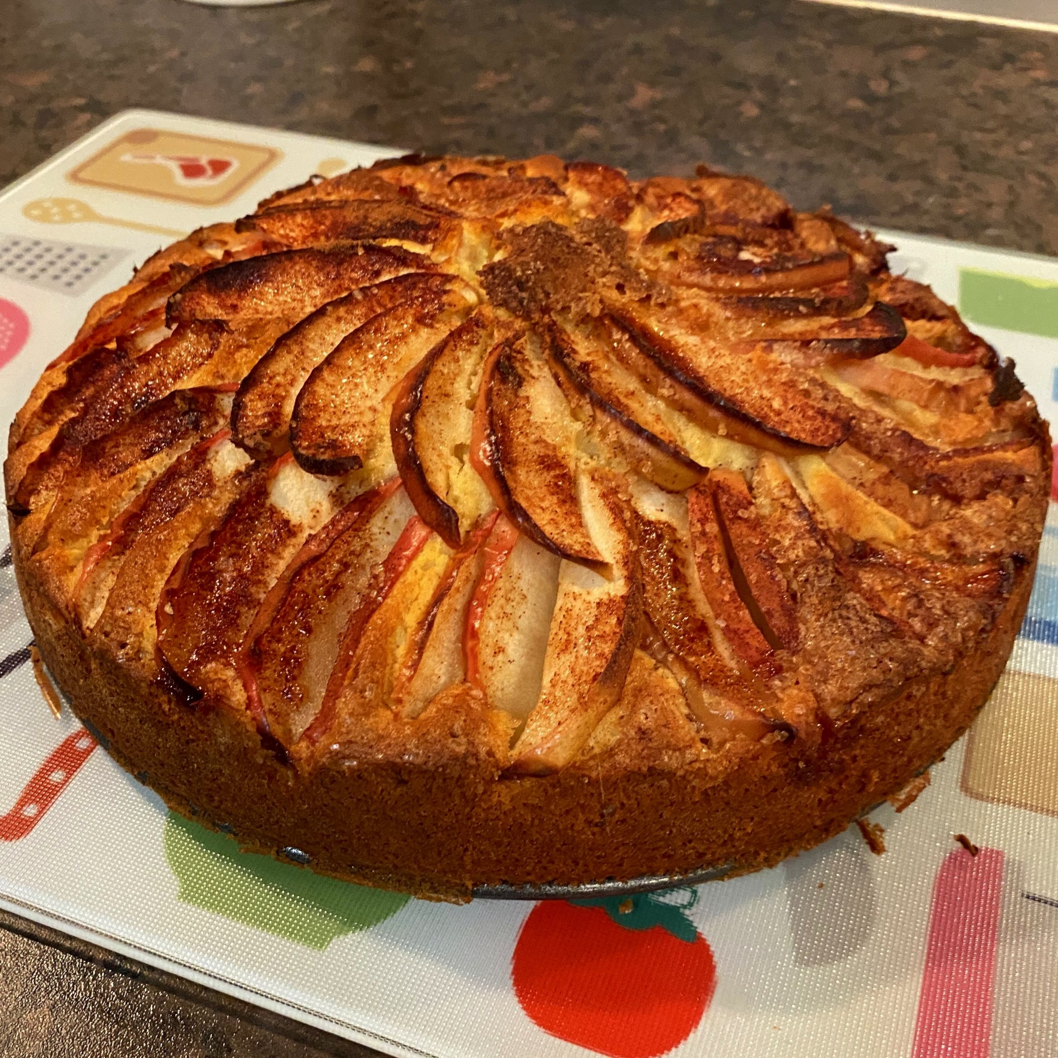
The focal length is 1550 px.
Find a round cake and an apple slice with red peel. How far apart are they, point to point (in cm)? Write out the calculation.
Round cake: pixel (523, 526), depth ≈ 33.1 cm
Apple slice with red peel: pixel (584, 639), depth ≈ 32.1 cm
Offset in the image plane ≈ 2.7 cm
Depth offset = 33.1 - 32.1 = 1.0 cm
Straight-line distance = √(offset in the image plane² + depth offset²) = √(2.7² + 1.0²) = 2.9 cm
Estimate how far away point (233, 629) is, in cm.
33.4
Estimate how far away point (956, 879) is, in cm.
34.6
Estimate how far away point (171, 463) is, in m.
0.365
